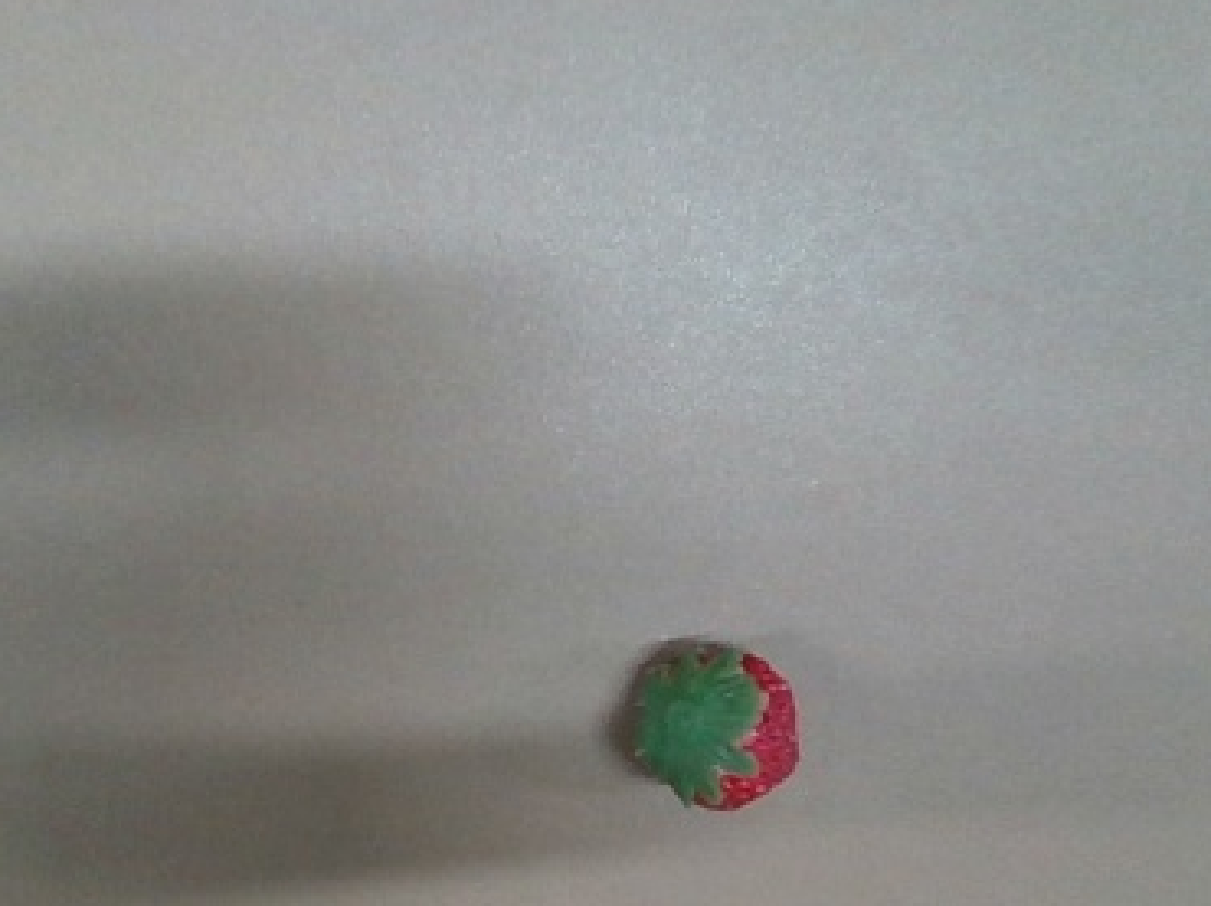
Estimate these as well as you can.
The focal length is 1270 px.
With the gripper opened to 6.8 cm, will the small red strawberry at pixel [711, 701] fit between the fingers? Yes
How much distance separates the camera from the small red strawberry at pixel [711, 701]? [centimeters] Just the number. 24.1
